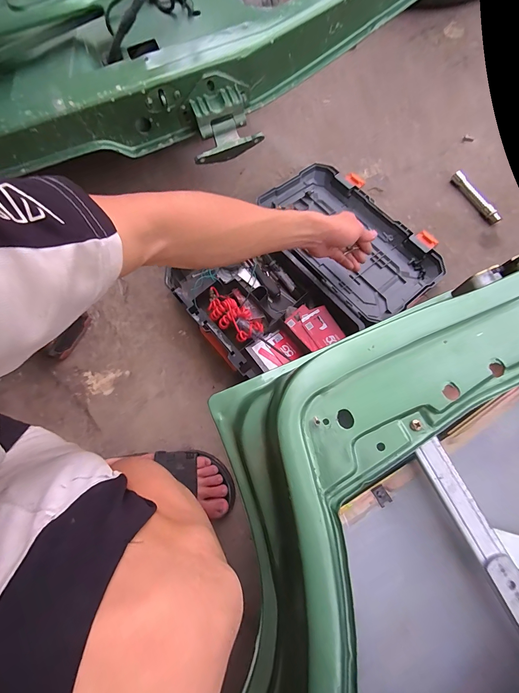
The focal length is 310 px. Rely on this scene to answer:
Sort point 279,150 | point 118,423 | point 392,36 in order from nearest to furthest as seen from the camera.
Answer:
point 118,423 < point 279,150 < point 392,36

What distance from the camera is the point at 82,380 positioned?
0.653 metres

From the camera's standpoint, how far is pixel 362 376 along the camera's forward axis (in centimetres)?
32.2

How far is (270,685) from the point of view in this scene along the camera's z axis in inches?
12.68

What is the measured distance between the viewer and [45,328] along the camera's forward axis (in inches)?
8.21

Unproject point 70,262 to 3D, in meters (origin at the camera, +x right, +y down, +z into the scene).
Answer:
(-0.129, -0.057, 0.212)

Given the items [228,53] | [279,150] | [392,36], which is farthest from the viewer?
[392,36]

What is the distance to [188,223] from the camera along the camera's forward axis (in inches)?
13.35

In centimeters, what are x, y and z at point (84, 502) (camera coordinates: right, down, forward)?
(-12.1, 10.8, 21.5)

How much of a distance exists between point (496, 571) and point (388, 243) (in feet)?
1.931

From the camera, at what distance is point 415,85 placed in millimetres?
821

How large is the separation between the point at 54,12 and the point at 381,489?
38.05 inches

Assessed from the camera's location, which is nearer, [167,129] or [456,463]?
[456,463]

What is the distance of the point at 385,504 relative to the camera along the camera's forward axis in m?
0.325

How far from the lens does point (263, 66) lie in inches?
20.33

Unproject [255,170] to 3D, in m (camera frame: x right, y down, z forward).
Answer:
(-0.009, -0.430, 0.759)

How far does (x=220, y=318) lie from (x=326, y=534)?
403mm

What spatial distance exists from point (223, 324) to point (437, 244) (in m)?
0.502

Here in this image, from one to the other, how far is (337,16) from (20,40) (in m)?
0.596

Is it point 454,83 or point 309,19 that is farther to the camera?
point 454,83

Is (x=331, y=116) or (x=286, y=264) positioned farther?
(x=331, y=116)

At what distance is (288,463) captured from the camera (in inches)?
12.04

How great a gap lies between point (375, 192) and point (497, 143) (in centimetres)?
32.7
